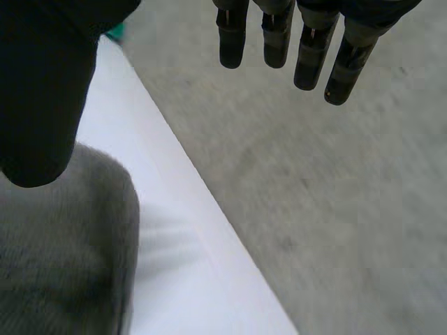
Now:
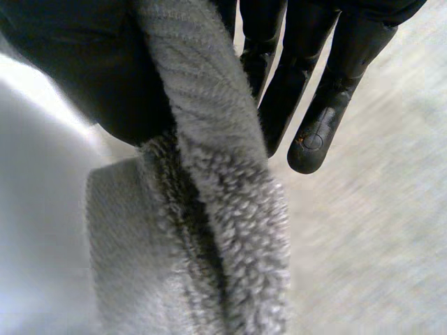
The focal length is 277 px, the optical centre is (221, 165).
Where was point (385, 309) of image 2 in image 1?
out of view
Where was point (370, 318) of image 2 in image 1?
out of view
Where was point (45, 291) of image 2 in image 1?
[146, 287]
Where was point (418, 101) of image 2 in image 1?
out of view
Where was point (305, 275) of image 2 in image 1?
[427, 314]
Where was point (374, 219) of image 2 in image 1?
out of view
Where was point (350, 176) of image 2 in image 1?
out of view
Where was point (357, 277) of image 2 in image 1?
out of view
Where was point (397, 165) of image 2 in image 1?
out of view
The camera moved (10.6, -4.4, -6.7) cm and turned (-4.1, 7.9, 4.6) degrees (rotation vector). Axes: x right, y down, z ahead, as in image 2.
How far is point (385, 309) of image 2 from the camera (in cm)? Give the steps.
Match in image 1: out of view, so can't triangulate
Depth by eye ≈ 50.7 cm
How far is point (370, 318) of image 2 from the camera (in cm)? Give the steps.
Match in image 1: out of view, so can't triangulate
Depth by eye ≈ 51.2 cm
